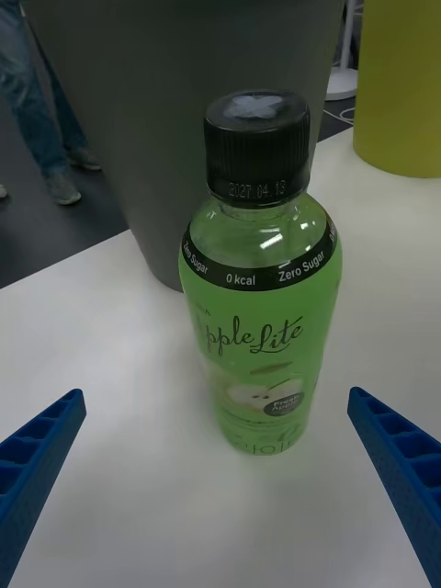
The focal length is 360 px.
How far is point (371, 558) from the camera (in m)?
0.19
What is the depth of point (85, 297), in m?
0.35
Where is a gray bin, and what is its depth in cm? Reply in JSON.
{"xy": [183, 111], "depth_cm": 19.3}
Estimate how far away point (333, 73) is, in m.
2.34
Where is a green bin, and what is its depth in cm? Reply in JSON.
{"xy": [403, 92], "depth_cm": 36.1}
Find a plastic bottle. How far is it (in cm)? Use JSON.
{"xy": [261, 312], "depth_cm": 12.0}
